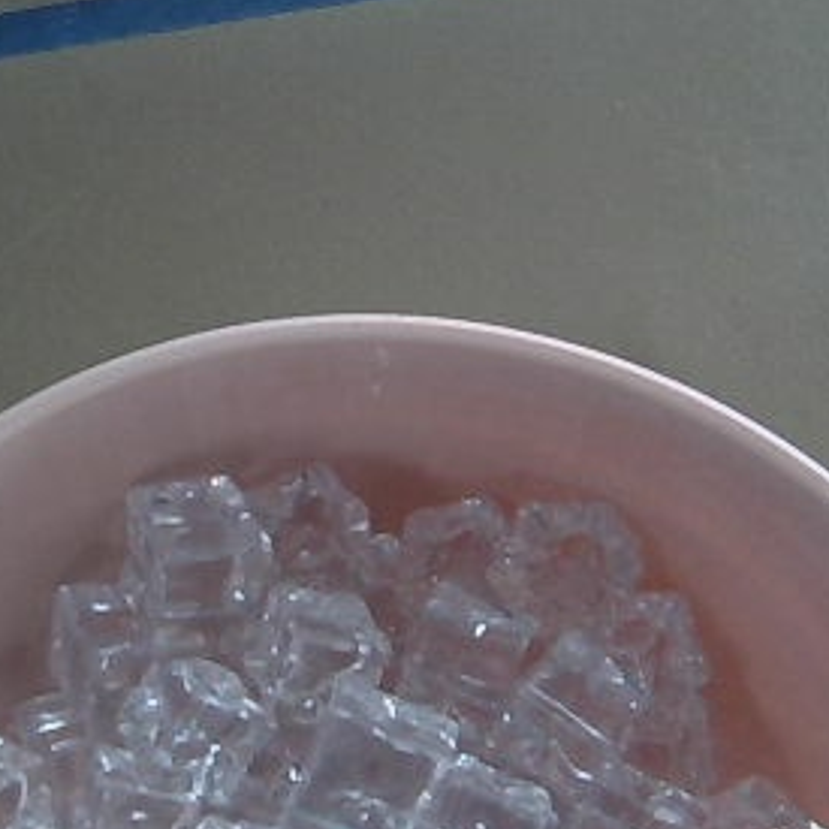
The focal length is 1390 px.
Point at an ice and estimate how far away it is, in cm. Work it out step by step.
Pixel: (191, 718)
Edges: (139, 684), (250, 758)
Span in pixels = sqrt((250 - 139)^2 + (758 - 684)^2) = 133 px
Real span ≈ 2.3 cm
Depth = focal length * real span / span in pixels = 1390 * 2.3 / 133 = 24.0 cm
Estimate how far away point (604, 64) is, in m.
0.298
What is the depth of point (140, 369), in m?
0.198
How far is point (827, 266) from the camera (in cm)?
29.0
